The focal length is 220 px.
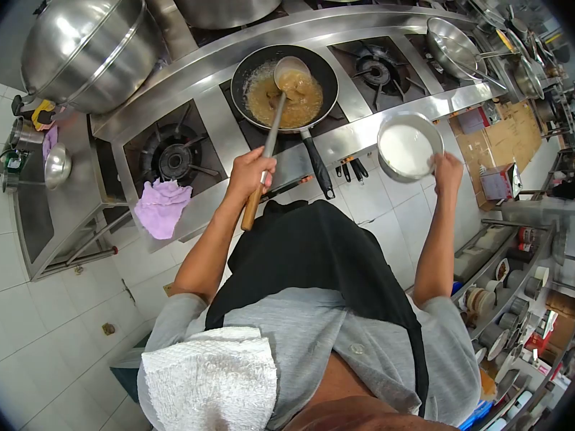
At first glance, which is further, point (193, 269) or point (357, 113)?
point (357, 113)

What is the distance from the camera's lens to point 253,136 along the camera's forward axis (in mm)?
597

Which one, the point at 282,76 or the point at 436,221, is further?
the point at 282,76

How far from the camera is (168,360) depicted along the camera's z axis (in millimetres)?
131

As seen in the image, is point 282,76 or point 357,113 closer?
point 282,76

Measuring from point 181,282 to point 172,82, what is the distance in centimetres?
66.8

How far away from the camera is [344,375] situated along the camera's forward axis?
0.14 metres

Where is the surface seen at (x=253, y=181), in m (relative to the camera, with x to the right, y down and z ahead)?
(-0.062, -0.062, 0.401)

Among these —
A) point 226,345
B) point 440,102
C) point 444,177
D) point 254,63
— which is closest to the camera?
point 226,345

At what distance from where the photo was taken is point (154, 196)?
0.57m

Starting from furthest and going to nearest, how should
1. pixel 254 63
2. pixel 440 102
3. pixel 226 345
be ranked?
pixel 440 102
pixel 254 63
pixel 226 345

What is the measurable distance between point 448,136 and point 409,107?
1166mm

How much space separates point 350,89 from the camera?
601 mm

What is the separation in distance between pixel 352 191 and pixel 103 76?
1364mm

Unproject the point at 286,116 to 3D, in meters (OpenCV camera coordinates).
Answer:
(-0.001, -0.274, 0.569)

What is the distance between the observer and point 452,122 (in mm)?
1344

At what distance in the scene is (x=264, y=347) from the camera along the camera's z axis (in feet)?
0.50

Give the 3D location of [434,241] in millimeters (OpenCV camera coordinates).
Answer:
(282, 48, 353)

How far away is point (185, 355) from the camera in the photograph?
0.442 feet

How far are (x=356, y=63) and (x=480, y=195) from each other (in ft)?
5.37

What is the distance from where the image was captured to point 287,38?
1.814ft

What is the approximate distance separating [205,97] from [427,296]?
0.80 meters

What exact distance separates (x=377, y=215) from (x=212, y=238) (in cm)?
121.2
